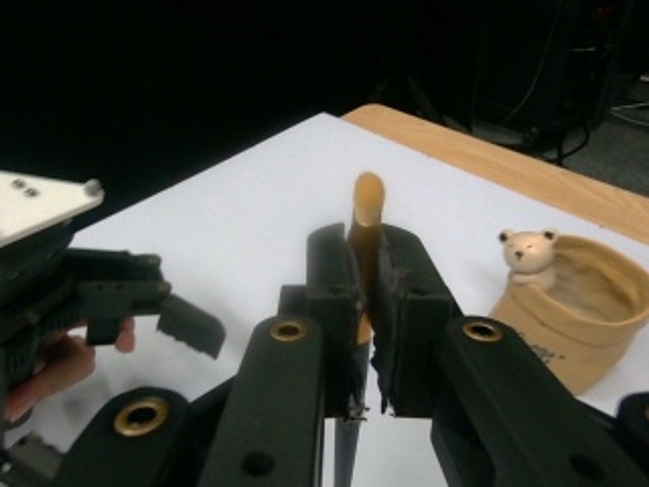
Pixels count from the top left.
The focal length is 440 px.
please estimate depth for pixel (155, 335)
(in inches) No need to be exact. 15 inches.
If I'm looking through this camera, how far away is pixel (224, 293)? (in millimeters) 401 millimeters.
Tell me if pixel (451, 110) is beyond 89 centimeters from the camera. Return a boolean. True
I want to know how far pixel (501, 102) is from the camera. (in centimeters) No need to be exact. 152 centimeters.
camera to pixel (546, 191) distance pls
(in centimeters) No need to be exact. 48 centimeters.
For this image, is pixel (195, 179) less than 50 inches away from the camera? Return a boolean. True
